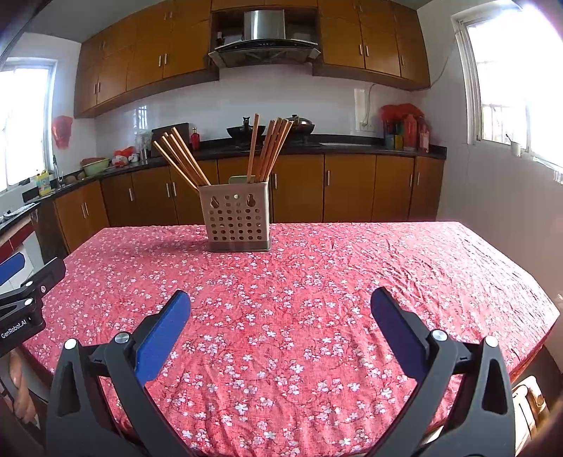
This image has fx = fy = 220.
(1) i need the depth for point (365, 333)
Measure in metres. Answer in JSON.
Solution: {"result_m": 0.24}
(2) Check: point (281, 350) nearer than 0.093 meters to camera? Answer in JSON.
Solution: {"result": false}
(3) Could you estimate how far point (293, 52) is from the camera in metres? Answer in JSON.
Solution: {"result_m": 1.36}
